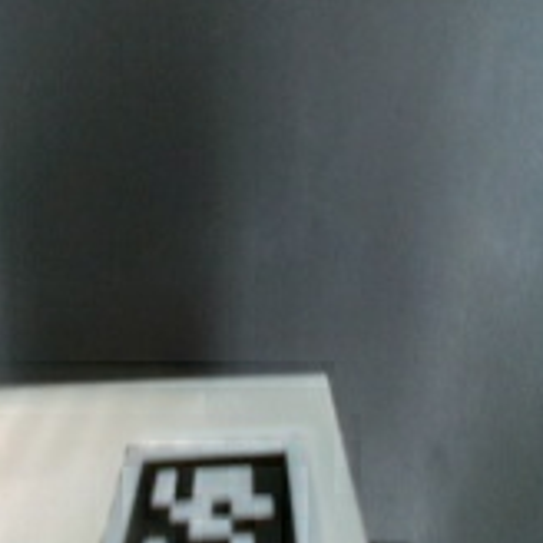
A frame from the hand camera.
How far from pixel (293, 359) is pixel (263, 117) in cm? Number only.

3.2

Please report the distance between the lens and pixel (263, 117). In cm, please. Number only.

11.3

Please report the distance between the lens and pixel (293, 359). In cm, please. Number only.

12.2

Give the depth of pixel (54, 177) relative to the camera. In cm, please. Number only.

11.3

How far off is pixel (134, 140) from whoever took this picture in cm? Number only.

11.2

